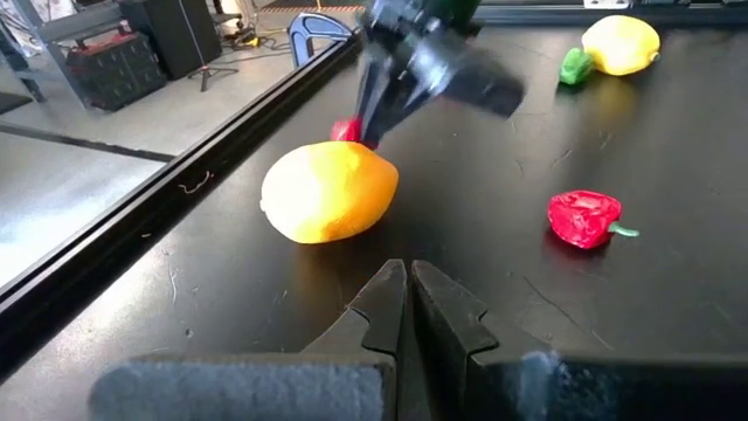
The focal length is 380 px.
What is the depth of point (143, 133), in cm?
230.4
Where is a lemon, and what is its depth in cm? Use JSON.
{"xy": [331, 181], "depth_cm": 20.3}
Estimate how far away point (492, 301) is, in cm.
19.1
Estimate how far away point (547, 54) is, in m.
0.431
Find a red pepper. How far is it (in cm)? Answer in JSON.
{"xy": [586, 212], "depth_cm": 20.3}
